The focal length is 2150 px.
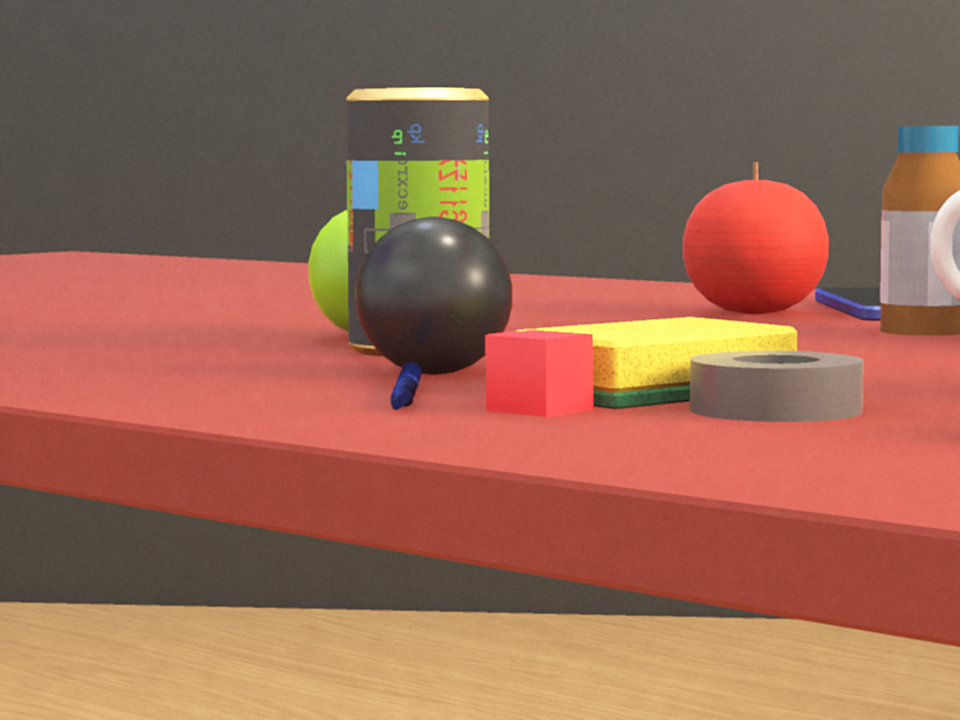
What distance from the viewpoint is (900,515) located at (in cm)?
57.2

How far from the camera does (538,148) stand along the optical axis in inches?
146.30

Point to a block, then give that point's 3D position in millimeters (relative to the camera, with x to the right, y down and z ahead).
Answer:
(539, 372), at (21, 4, 774)

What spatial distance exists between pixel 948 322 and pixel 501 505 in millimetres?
493

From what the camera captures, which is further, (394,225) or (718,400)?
(394,225)

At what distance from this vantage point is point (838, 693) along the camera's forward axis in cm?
325.2

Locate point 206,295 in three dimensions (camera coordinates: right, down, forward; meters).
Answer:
(-0.175, -0.041, 1.373)

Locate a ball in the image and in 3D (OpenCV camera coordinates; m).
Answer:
(433, 294), at (-0.019, -0.027, 0.876)

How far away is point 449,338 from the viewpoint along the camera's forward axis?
0.883 meters

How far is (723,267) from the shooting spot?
1.181m

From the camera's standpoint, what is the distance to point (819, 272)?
1.196 meters

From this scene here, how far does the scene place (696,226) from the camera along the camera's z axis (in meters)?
1.195

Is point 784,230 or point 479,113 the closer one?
point 479,113

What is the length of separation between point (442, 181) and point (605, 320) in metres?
0.228

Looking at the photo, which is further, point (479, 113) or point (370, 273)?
point (479, 113)

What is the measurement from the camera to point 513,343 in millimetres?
780

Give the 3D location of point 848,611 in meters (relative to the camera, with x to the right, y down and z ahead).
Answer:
(0.098, 0.067, 0.570)

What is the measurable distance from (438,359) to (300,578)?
299.6cm

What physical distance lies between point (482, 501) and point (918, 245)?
1.597ft
